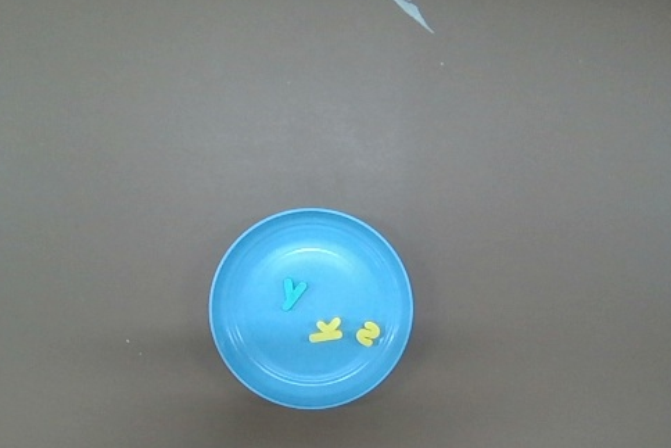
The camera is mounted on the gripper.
What's the minimum gripper opening that fits around the blue plate at [309, 291]?
Options: 41.7 cm | 19.6 cm | 88.6 cm | 188.2 cm
=> 19.6 cm
